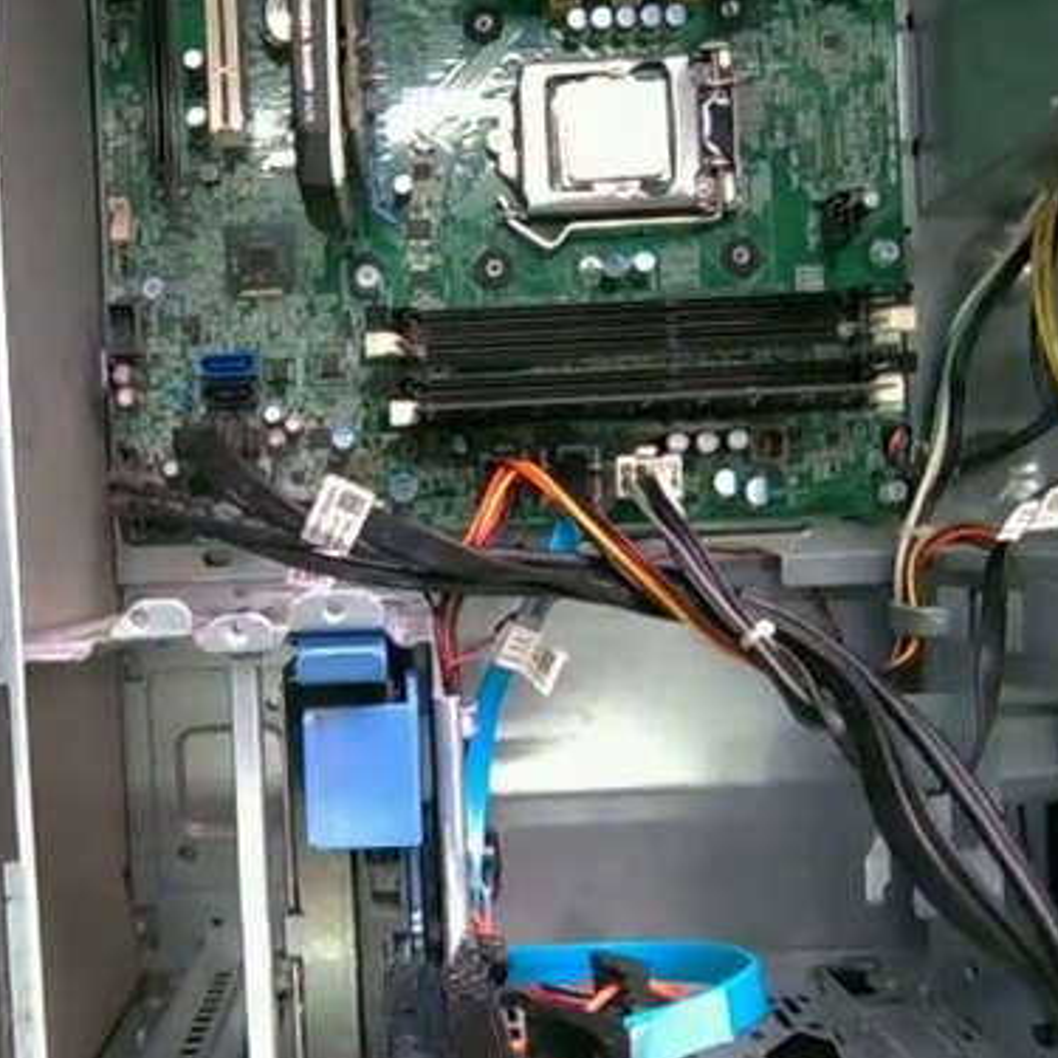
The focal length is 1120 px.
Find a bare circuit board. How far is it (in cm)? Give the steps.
Location: (489, 173)
Edge pixels: (102, 205), (901, 205)
Apparent span = 901 - 102 = 799 px
Physical span: about 24.3 cm
Depth = focal length * physical span / apparent span = 1120 * 24.3 / 799 = 34.1 cm
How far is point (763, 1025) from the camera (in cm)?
33.1
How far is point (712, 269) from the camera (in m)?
0.338
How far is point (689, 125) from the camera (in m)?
0.334
